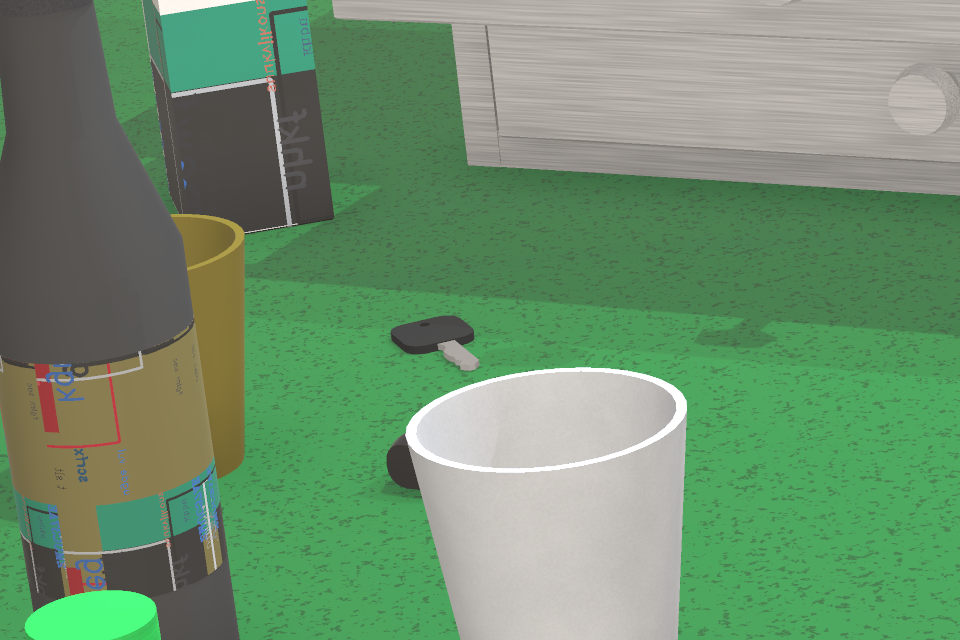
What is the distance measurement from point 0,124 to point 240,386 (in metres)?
0.479

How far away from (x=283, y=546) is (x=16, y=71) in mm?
231

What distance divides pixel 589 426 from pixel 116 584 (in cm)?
14.5

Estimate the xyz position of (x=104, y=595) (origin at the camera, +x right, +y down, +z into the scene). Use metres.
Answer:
(-0.086, 0.063, 0.915)

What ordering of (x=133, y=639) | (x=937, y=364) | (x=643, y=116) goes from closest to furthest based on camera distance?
(x=133, y=639), (x=937, y=364), (x=643, y=116)

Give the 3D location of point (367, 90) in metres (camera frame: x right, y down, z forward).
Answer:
(-0.051, -0.103, 1.794)

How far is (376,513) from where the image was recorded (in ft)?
4.319

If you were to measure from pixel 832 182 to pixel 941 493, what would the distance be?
32.7 centimetres

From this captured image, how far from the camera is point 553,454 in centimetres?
116.5

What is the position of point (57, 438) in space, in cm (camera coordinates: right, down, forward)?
(-12.2, 3.4, 115.1)

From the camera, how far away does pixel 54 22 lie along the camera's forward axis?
1125mm

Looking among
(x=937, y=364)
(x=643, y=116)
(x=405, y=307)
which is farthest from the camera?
(x=643, y=116)

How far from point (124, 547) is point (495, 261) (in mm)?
412

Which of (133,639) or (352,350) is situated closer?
(133,639)

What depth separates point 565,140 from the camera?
5.345ft

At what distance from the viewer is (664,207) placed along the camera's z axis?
1.588 m

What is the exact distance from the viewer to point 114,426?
1148 millimetres

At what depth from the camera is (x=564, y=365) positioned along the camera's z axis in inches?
56.28

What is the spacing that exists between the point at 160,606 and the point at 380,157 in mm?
550

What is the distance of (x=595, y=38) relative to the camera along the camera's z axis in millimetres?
1604

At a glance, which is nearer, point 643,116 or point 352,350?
point 352,350

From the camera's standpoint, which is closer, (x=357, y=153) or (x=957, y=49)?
(x=957, y=49)

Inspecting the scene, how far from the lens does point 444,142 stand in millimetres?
1705
